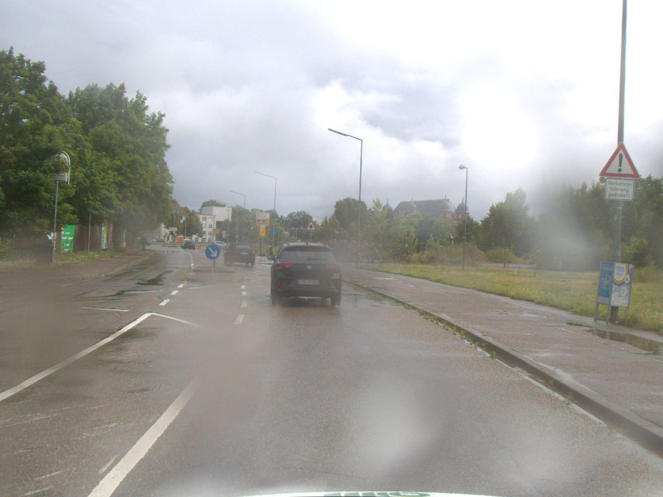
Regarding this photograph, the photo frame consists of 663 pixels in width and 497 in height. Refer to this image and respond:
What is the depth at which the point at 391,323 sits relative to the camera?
1377 centimetres

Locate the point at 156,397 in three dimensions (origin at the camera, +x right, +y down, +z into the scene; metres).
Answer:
(-1.78, 1.45, 6.86)

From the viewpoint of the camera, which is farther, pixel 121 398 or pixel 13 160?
pixel 13 160

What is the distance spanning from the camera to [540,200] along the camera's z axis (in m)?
14.8

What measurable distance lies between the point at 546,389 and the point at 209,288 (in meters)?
17.0

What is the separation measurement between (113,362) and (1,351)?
2.21m

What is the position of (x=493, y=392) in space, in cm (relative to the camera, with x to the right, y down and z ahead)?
(175, 147, 719)

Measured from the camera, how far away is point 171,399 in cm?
676

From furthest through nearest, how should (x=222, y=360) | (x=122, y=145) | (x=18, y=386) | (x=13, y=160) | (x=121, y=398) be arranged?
(x=122, y=145) → (x=13, y=160) → (x=222, y=360) → (x=18, y=386) → (x=121, y=398)

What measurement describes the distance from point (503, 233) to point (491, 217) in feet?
5.16

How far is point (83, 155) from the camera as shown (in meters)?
40.6

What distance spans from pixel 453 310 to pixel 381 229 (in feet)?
174

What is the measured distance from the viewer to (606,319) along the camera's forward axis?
14989 mm

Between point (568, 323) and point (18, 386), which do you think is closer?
point (18, 386)

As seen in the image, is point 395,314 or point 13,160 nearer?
point 395,314

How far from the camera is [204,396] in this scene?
6.93 meters

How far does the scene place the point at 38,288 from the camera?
69.5ft

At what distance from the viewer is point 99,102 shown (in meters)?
55.1

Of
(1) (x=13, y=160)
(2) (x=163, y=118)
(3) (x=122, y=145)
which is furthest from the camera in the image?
(2) (x=163, y=118)

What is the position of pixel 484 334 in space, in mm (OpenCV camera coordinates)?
(2614, 1406, 11415)

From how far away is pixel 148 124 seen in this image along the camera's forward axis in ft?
192

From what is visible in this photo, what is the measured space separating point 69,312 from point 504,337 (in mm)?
9630

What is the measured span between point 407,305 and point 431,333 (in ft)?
17.0
